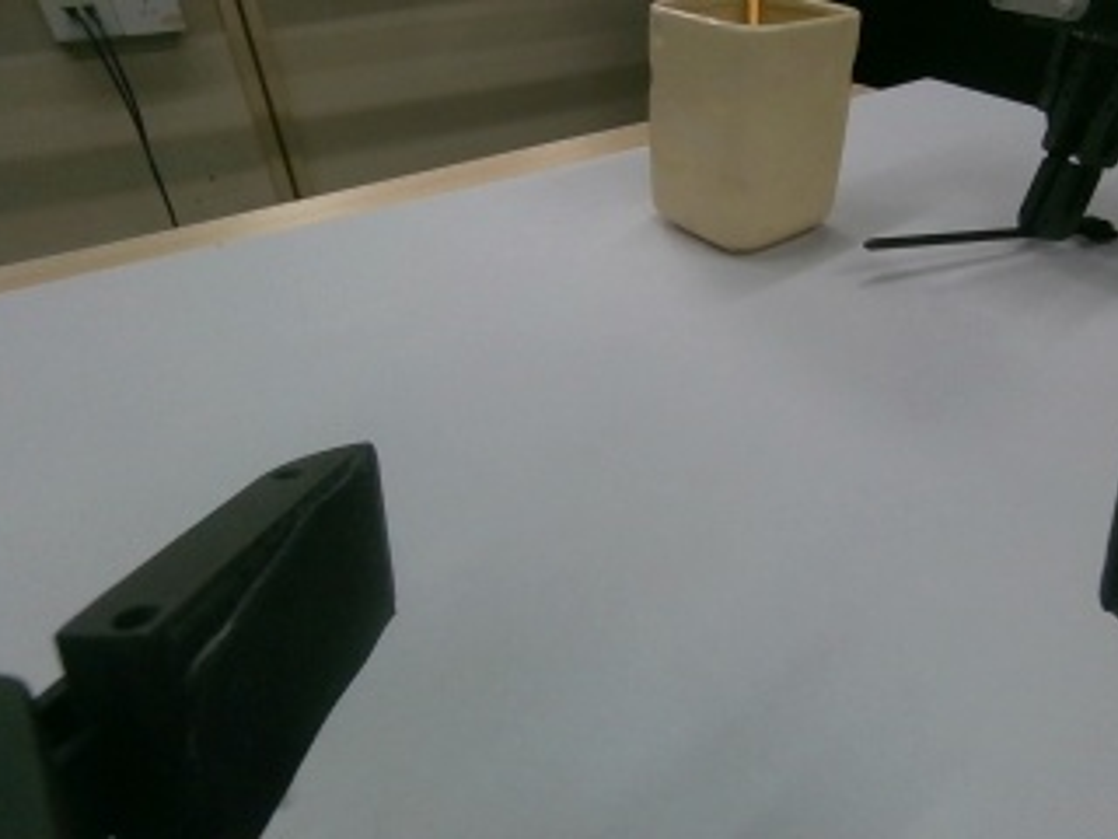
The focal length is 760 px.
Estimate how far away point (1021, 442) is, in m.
0.280
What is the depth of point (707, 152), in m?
0.369
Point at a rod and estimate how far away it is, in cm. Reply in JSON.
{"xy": [945, 239], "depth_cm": 39.2}
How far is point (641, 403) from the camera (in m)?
0.295
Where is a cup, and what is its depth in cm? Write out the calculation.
Location: (752, 120)
Opposite edges: (648, 125), (843, 125)
Size in pixels = 843 - 648 = 195 px
Physical size ≈ 9.9 cm
Distance = focal length * physical size / size in pixels = 760 * 9.9 / 195 = 38.6 cm
